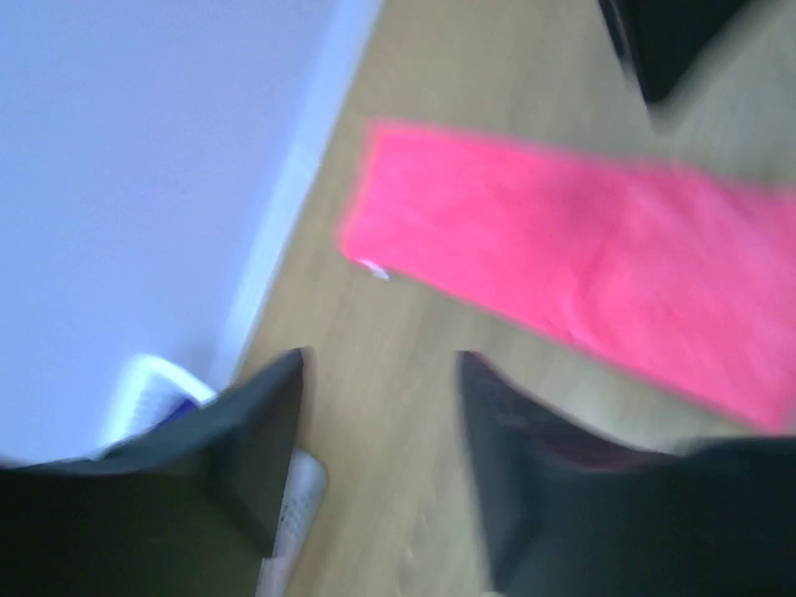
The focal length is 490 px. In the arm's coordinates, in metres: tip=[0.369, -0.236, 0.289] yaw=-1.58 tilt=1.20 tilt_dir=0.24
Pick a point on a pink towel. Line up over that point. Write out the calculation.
Pink towel: at (656, 268)
Spot straight below the gripper: (587, 394)
Gap right in the picture ≈ 0.059 m
Gap up in the picture ≈ 0.090 m
Picture right, in the arm's axes = (cos(yaw), sin(yaw)) = (cos(-1.58), sin(-1.58)) = (-0.009, -1.000)
Picture up, in the arm's axes = (-sin(yaw), cos(yaw)) = (1.000, -0.009)
Move = gap right × picture right + gap up × picture up = 0.059 × (-0.009, -1.000) + 0.090 × (1.000, -0.009) = (0.089, -0.060) m
New position = tip + move = (0.369, -0.236) + (0.089, -0.060) = (0.458, -0.296) m
Length of the move = √(0.089² + (-0.060)²) = 0.107 m
Lined up already (within 0.02 m)? 0.107 ≥ 0.02, so no
